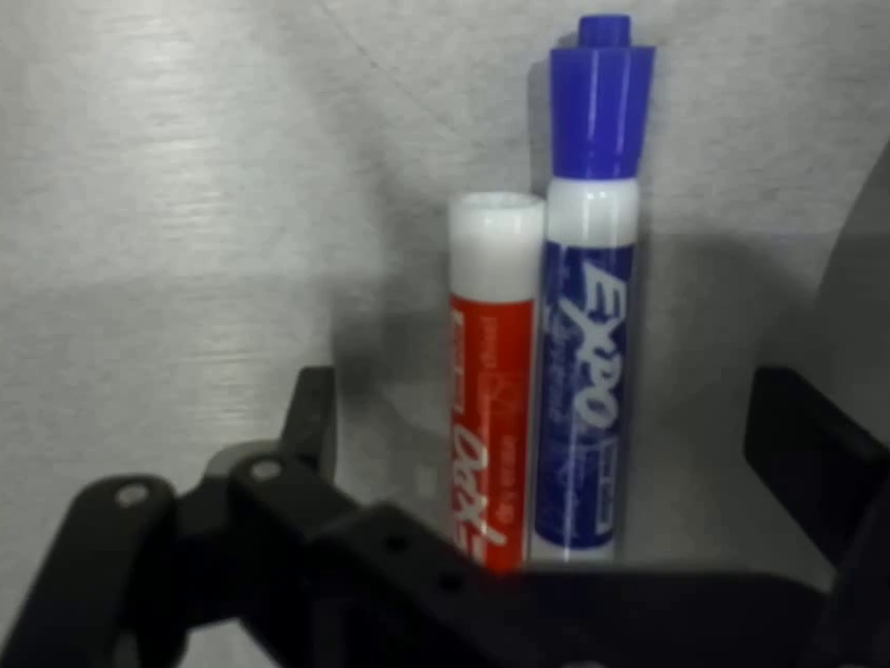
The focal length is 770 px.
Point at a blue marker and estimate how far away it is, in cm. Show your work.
Location: (598, 69)
Edges: (543, 286), (628, 290)
Apparent size = √((628 − 543)² + (290 − 286)²) = 85 px
Real size ≈ 1.5 cm
Distance = focal length × real size ÷ apparent size = 770 × 1.5 ÷ 85 = 13.6 cm
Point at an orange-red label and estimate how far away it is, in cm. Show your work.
Location: (491, 325)
Edges: (452, 432), (527, 433)
Apparent size = √((527 − 452)² + (433 − 432)²) = 75 px
Real size ≈ 1.5 cm
Distance = focal length × real size ÷ apparent size = 770 × 1.5 ÷ 75 = 15.4 cm
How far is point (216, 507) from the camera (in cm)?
11.4
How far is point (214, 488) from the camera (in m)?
0.119
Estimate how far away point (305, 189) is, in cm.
15.8
